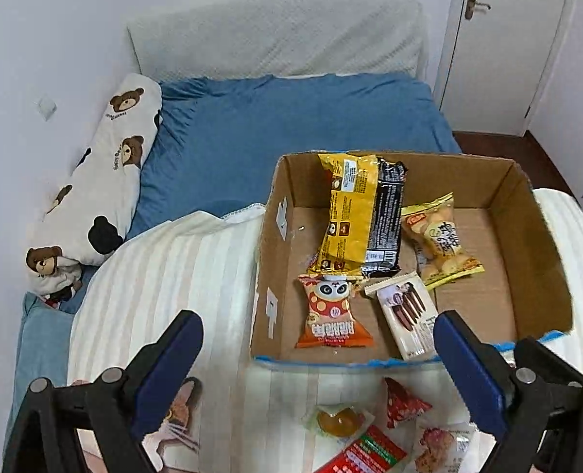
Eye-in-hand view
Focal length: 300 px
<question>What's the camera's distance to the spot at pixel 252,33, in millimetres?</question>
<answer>About 1092 millimetres.</answer>
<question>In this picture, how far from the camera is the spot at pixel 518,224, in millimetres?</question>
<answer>Its depth is about 283 millimetres.</answer>
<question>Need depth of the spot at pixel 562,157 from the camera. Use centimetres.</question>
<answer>120.1 centimetres or so.</answer>
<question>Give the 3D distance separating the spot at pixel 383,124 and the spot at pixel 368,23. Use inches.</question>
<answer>About 21.0 inches.</answer>
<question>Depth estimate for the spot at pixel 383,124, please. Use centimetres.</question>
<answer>Close to 102.3 centimetres.</answer>
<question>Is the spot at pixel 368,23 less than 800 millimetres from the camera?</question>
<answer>Nope</answer>
